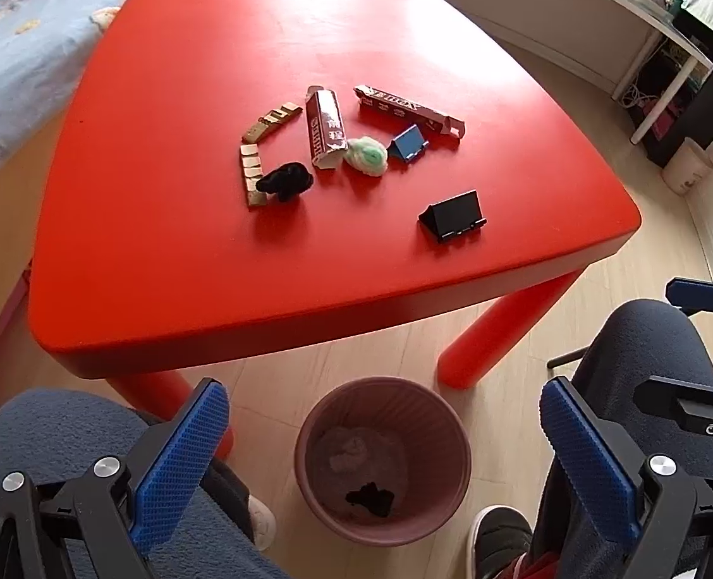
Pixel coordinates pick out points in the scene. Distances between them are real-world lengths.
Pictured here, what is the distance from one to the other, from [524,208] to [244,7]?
42.8cm

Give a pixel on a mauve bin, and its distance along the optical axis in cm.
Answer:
(383,466), 57.8 cm

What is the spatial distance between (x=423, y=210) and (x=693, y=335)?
0.274 m

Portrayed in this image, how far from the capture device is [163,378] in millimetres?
313

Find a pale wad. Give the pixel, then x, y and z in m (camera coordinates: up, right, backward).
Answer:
(352, 454), at (-0.263, -0.010, -0.583)

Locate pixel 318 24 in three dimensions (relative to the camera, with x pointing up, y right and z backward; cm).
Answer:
(31.4, -5.1, -38.5)

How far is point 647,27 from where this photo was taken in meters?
1.235

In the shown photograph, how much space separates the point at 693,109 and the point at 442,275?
1788 millimetres

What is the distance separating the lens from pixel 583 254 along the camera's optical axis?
27.8cm

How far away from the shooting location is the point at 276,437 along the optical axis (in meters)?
0.602

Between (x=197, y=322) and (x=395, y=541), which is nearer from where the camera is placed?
(x=197, y=322)

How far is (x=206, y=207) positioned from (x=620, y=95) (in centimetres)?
229.1

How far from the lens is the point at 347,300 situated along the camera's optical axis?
8.26 inches

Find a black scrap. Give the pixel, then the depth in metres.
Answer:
(371, 499), 0.542 metres

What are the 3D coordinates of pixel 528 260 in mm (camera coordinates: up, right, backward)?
(19, 117, -247)

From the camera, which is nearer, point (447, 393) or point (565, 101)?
point (447, 393)

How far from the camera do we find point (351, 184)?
25.4cm

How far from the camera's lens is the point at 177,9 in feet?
1.230

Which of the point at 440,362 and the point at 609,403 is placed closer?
the point at 609,403

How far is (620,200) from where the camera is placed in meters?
0.312
